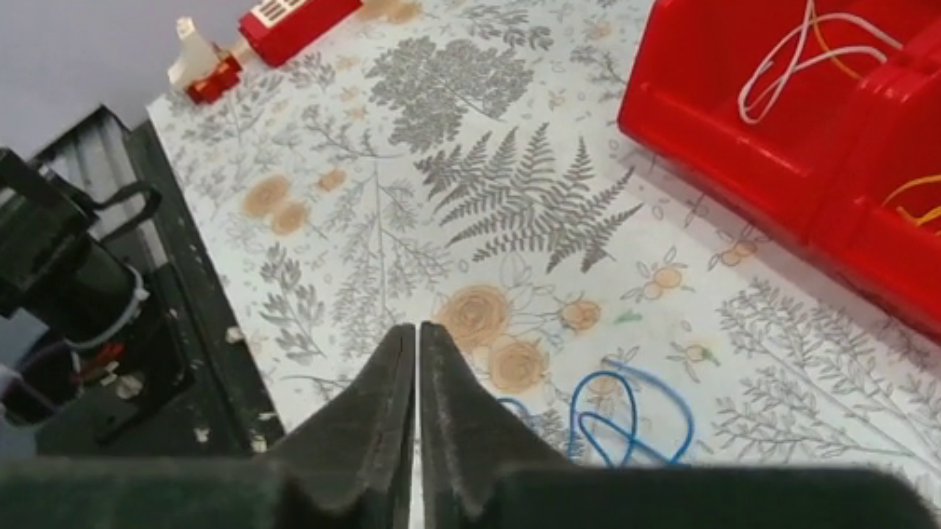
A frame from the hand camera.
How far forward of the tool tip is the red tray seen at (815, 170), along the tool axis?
~4.9 inches.

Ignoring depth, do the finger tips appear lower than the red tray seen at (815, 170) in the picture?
Yes.

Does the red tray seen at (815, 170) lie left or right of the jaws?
Right.

